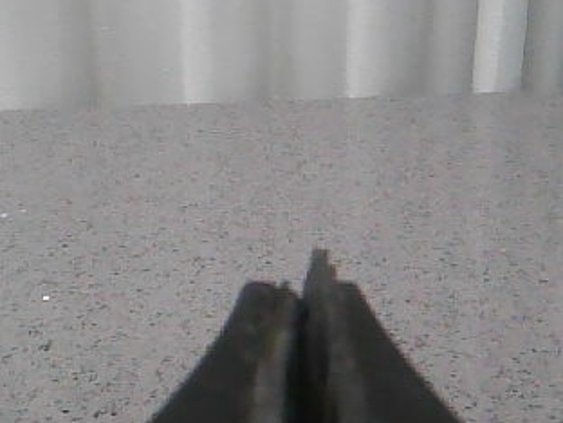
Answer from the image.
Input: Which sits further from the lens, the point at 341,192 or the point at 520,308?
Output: The point at 341,192.
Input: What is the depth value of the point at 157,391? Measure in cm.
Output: 39.2 centimeters.
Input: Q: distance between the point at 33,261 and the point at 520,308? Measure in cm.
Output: 26.1 centimeters.
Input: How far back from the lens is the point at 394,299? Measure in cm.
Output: 45.3 centimeters.
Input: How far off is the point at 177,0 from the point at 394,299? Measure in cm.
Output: 33.8 centimeters.
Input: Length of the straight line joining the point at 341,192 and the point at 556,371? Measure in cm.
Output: 20.3 centimeters.
